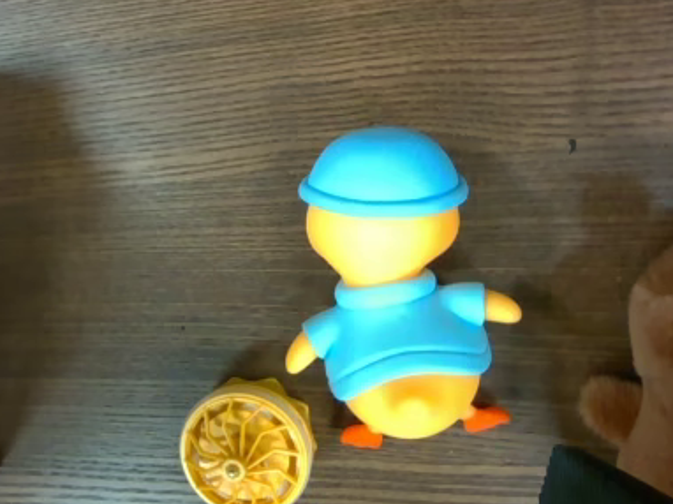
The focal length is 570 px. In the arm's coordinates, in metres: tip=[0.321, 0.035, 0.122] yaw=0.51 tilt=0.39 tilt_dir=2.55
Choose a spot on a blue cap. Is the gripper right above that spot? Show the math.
Blue cap: at (384, 175)
Where the gripper would land: (320, 340)
Error right in the picture ≈ 0.020 m
Error up in the picture ≈ 0.054 m
Picture right, in the arm's axes = (cos(yaw), sin(yaw)) = (cos(0.51), sin(0.51)) = (0.873, 0.488)
Picture up, in the arm's axes = (-sin(yaw), cos(yaw)) = (-0.488, 0.873)
Move = error right × picture right + error up × picture up = 0.020 × (0.873, 0.488) + 0.054 × (-0.488, 0.873) = (-0.009, 0.057) m
Goal = tip + move = (0.321, 0.035) + (-0.009, 0.057) = (0.312, 0.092) m
Length of the move = √((-0.009)² + 0.057²) = 0.058 m
Lined up (within 0.02 m)? 0.058 ≥ 0.02, so no
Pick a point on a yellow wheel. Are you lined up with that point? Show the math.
Yellow wheel: at (247, 444)
Where the gripper would land: (320, 340)
Error right in the picture ≈ -0.028 m
Error up in the picture ≈ -0.043 m
Picture right, in the arm's axes = (cos(yaw), sin(yaw)) = (cos(0.51), sin(0.51)) = (0.873, 0.488)
Picture up, in the arm's axes = (-sin(yaw), cos(yaw)) = (-0.488, 0.873)
Move = error right × picture right + error up × picture up = -0.028 × (0.873, 0.488) + (-0.043) × (-0.488, 0.873) = (-0.003, -0.051) m
Goal = tip + move = (0.321, 0.035) + (-0.003, -0.051) = (0.318, -0.016) m
Length of the move = √((-0.003)² + (-0.051)²) = 0.051 m
Lined up (within 0.02 m)? 0.051 ≥ 0.02, so no
